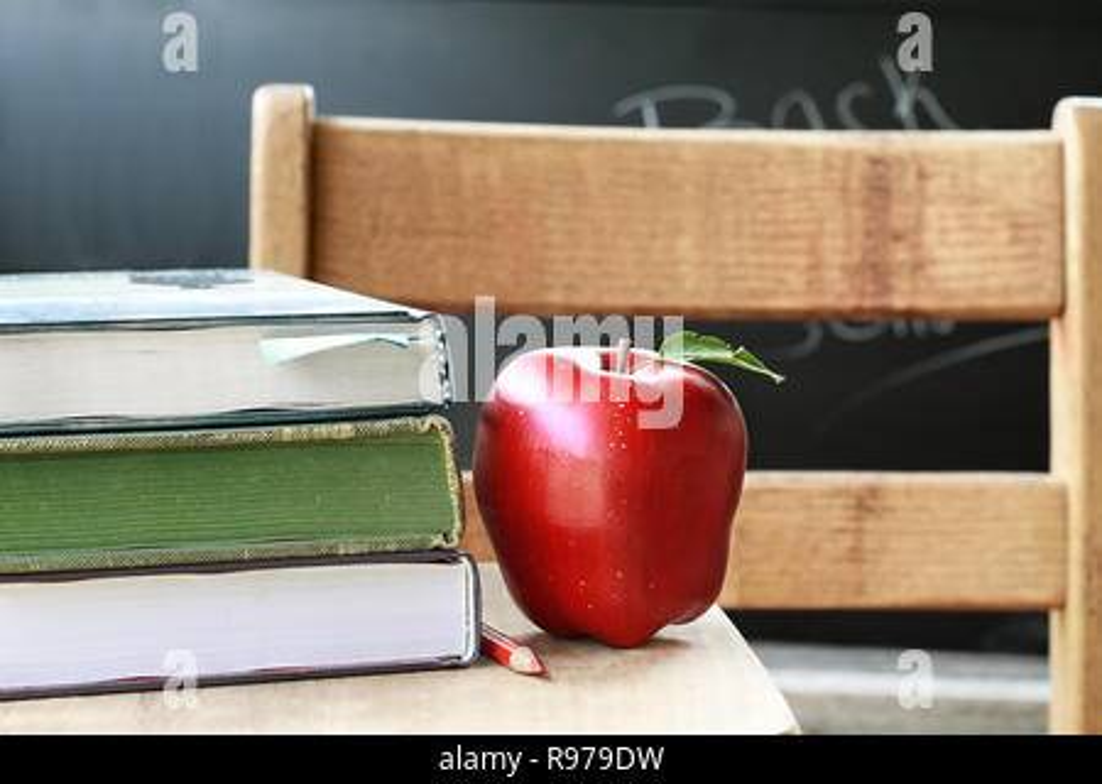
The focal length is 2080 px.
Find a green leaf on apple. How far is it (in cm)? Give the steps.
Position in the image: (711, 354)
Edge pixels: (662, 341), (782, 376)
Size in pixels = sqrt((782 - 662)**2 + (376 - 341)**2) = 125 px
Actual size ~ 3.6 cm
Distance = focal length * actual size / size in pixels = 2080 * 3.6 / 125 = 59.9 cm
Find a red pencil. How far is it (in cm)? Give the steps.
Position in the image: (510, 652)
Edge pixels: (483, 633), (544, 674)
Size in pixels = sqrt((544 - 483)**2 + (674 - 633)**2) = 73 px
Actual size ~ 2.1 cm
Distance = focal length * actual size / size in pixels = 2080 * 2.1 / 73 = 59.8 cm
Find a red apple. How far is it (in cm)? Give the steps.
Position in the image: (610, 488)
Edge pixels: (584, 349), (637, 643)
Size in pixels = sqrt((637 - 584)**2 + (643 - 349)**2) = 299 px
Actual size ~ 8.6 cm
Distance = focal length * actual size / size in pixels = 2080 * 8.6 / 299 = 59.8 cm
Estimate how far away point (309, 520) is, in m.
0.558
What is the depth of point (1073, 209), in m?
0.885
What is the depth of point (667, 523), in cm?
59.2
